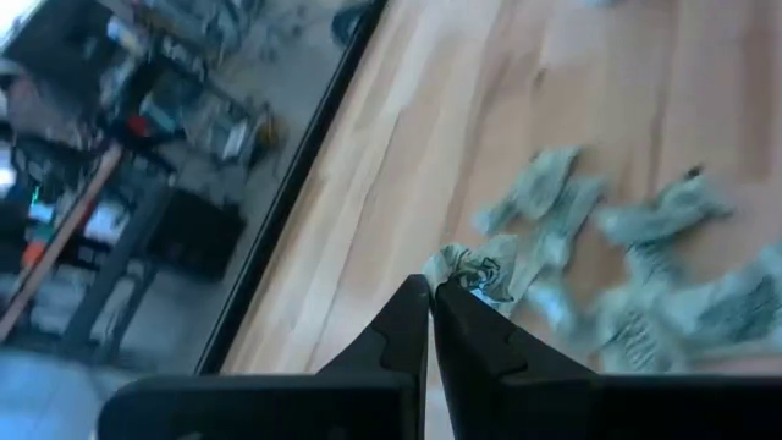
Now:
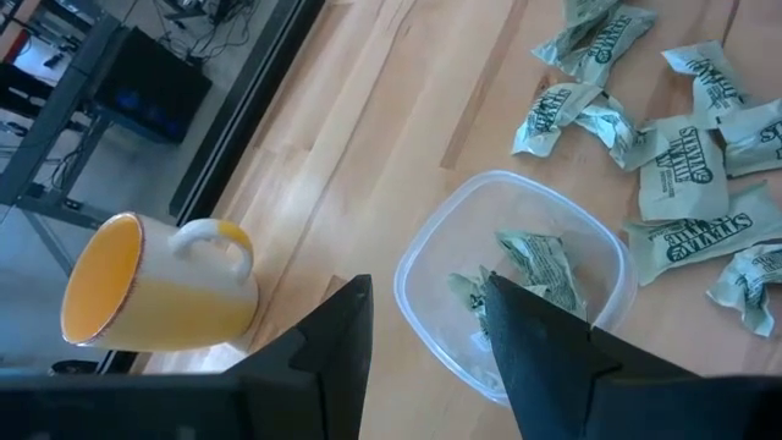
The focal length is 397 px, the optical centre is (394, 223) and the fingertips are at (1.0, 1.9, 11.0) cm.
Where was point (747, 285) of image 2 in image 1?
out of view
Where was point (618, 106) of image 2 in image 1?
[562, 285]
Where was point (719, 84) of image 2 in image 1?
[650, 260]
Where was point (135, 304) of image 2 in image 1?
out of view
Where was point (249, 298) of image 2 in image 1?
out of view
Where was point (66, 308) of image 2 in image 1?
out of view
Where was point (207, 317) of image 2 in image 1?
out of view
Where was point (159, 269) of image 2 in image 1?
out of view
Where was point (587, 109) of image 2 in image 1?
[532, 286]
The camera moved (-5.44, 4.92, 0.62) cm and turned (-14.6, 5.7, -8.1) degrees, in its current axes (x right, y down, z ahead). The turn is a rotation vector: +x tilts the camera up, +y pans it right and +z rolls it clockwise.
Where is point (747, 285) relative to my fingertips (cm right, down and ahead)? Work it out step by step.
In image 1: out of view, so can't triangulate
Depth by eye ≈ 15.5 cm
Right of the camera ≈ 14.0 cm
Down from the camera ≈ 2.5 cm
From the fingertips = (right, down, depth) - fingertips = (14.0, 2.5, 15.5) - (1.0, 1.9, 11.0) = (13.0, 0.6, 4.5) cm
Between the fingers? no
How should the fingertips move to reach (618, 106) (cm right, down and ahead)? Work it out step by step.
In image 1: (562, 285)
Lens distortion: small
Without the rotation = (562, 285) rotated by (14.6, -5.7, 8.1) degrees = (512, 202)
Shift in x = 512 - 618 = -106 px
Pixels from centre = 512 - 394 = 118 px
Depth = (focal length · move right - pixels from centre · move ahead) / shift = (397 · (-5.44) - 118 · 0.62) / (-106) = (-2159.68 - 73.16) / (-106) = -2232.84 / (-106) = 21.1 cm
Right of the camera ≈ 12.1 cm
Down from the camera ≈ -6.2 cm
From the fingertips = (right, down, depth) - fingertips = (12.1, -6.2, 21.1) - (1.0, 1.9, 11.0) = (11.1, -8.1, 10.1) cm
Between the fingers? no
